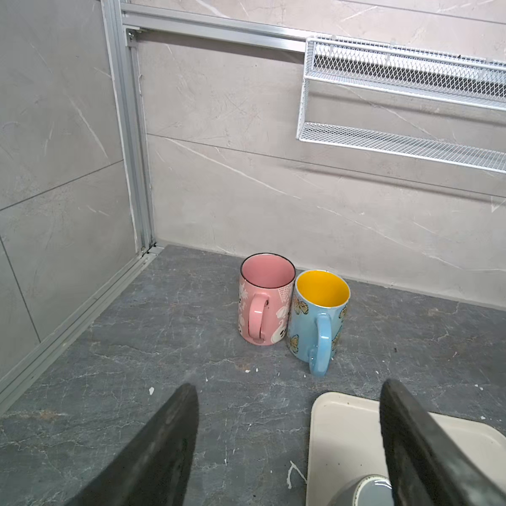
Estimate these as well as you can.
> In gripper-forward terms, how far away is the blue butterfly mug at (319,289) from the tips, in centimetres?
31.8 centimetres.
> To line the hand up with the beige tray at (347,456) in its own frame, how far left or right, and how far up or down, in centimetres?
7.2 centimetres right, 28.5 centimetres down.
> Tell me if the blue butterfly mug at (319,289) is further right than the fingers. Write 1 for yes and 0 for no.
1
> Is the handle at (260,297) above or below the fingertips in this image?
Above.
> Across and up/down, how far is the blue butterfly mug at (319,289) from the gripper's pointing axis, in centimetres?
5.3 centimetres right, 18.6 centimetres down.
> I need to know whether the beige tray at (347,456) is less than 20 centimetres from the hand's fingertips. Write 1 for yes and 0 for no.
0
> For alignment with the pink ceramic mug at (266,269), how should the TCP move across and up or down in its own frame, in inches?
1.4 inches left, 6.6 inches down.
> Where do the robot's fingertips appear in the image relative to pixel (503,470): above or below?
Above.
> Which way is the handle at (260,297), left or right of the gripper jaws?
Left.
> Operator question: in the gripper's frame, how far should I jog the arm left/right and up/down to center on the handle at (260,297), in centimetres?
3.7 centimetres left, 15.5 centimetres down.
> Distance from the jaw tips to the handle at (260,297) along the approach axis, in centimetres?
25.6 centimetres.
